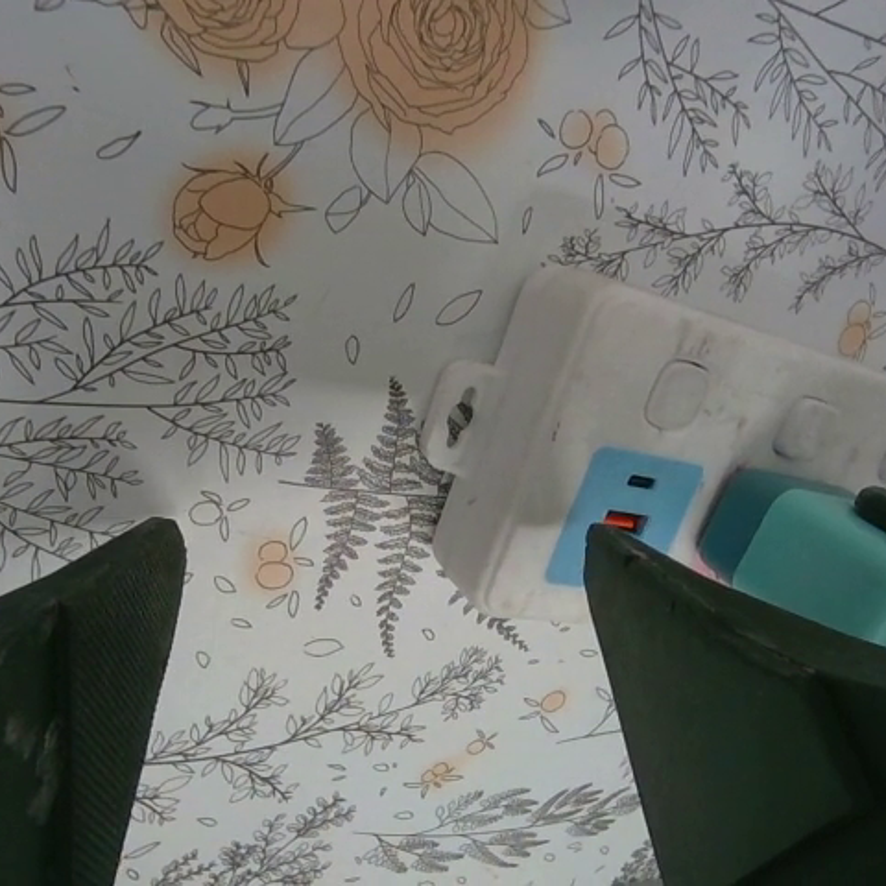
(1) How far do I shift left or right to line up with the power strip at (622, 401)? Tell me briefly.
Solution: Probably 5.1 centimeters to the right.
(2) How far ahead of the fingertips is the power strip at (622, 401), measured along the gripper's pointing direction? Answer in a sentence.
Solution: The power strip at (622, 401) is 2.4 centimeters ahead.
